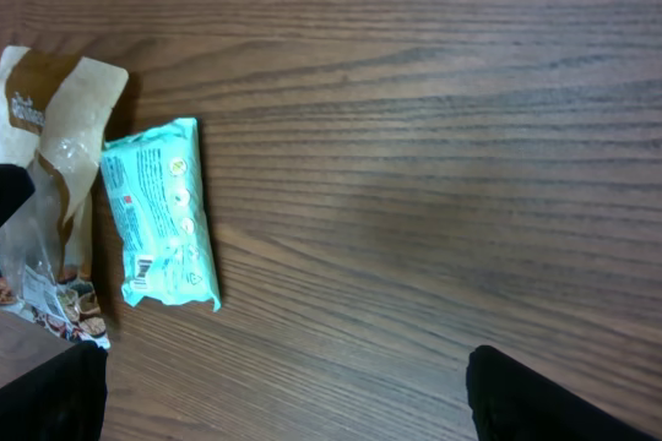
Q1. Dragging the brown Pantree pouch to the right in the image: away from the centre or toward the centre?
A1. toward the centre

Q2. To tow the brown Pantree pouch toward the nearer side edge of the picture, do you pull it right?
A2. no

